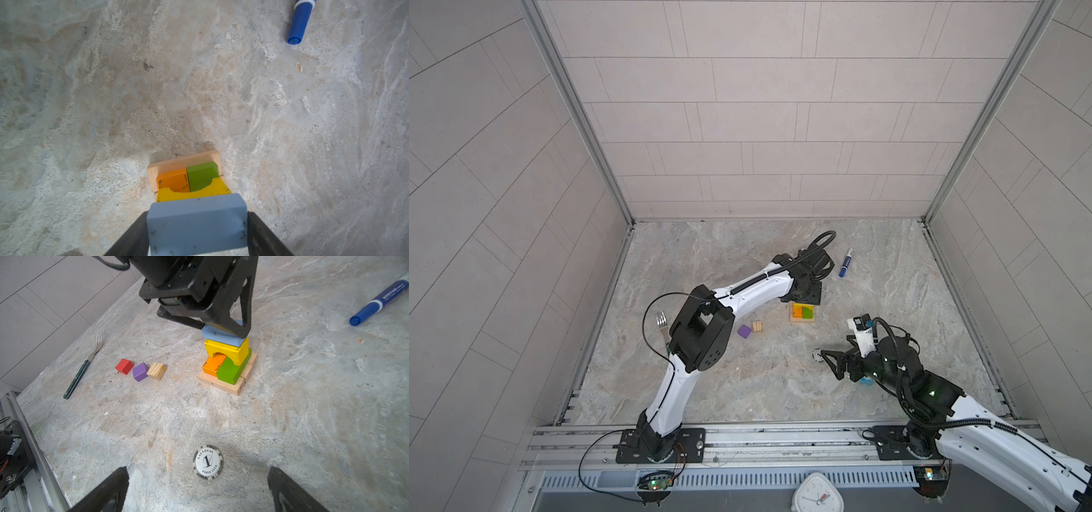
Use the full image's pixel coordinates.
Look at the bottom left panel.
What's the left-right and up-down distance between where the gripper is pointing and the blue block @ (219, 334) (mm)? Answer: 32 millimeters to the right, 67 millimeters up
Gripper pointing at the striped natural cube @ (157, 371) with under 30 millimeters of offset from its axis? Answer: no
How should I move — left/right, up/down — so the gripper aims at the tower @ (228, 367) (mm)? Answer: 50 millimeters to the right, 23 millimeters up
